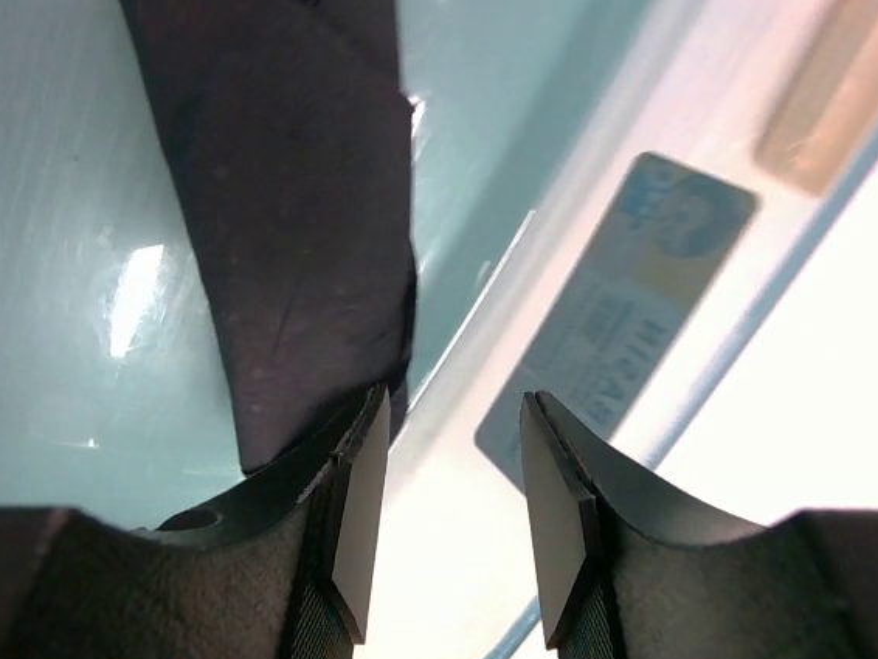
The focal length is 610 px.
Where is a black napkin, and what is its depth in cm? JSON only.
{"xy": [281, 109], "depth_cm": 15.7}
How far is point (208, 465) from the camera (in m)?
0.221
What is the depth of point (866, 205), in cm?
34.5
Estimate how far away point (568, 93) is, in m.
0.210
